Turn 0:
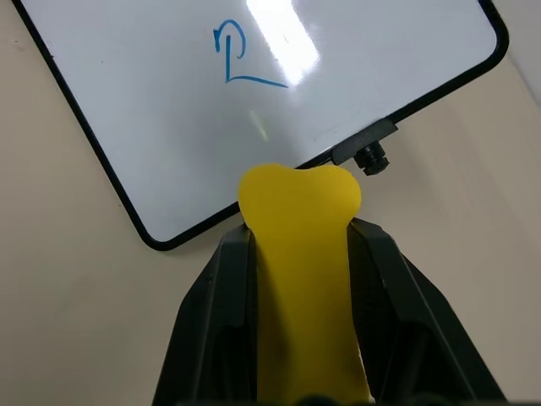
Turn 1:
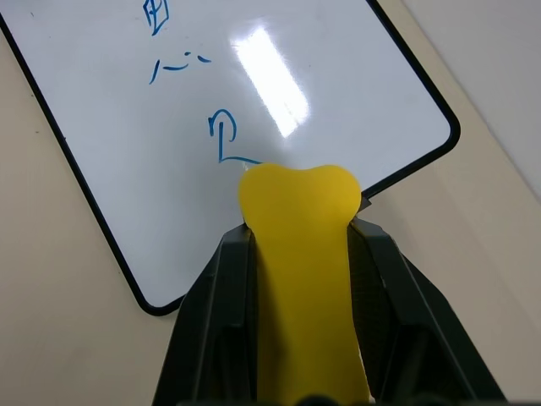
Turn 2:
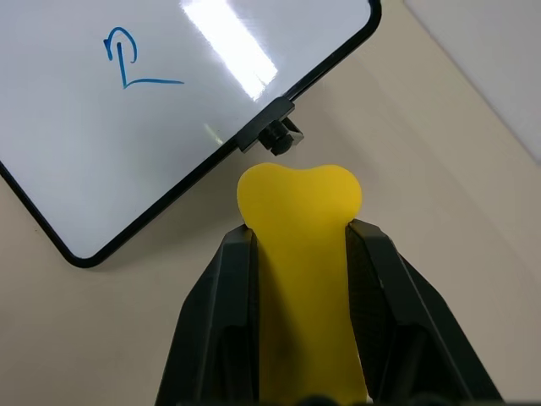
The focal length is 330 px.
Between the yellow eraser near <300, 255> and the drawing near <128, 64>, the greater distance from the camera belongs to the drawing.
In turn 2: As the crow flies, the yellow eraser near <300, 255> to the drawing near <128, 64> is 5.5 inches.
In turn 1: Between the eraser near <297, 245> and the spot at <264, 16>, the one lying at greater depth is the spot at <264, 16>.
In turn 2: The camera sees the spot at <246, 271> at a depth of 2.8 inches.
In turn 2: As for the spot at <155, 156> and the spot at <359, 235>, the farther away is the spot at <155, 156>.
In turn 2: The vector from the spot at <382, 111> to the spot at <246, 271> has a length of 8.8 inches.
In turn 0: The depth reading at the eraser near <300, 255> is 3.4 inches.
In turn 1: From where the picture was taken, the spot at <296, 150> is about 7.4 inches away.
